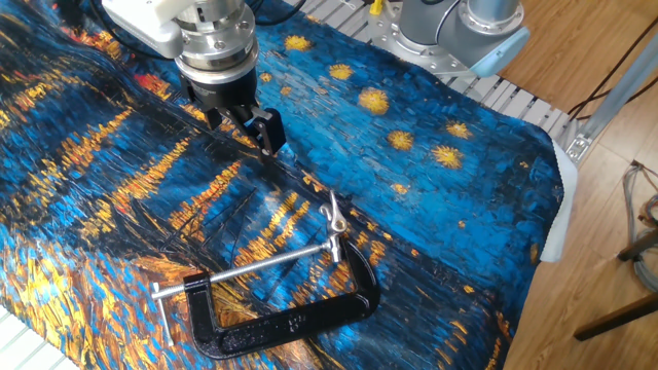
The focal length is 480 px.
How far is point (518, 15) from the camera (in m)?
0.81
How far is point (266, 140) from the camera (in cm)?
55.8
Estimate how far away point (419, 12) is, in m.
0.93
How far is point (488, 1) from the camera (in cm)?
77.8
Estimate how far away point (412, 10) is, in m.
0.94
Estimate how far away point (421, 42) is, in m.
0.99
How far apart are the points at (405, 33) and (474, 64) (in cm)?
18.0
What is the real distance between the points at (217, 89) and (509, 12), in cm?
54.1
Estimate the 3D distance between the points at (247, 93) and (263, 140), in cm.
6.1
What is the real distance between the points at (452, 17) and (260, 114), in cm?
51.9
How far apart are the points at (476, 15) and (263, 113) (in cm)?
47.7
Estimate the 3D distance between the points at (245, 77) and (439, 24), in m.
0.53
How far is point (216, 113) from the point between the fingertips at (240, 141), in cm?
4.9
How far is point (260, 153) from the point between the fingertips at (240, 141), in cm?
5.7
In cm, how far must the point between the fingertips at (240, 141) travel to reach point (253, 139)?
7.1
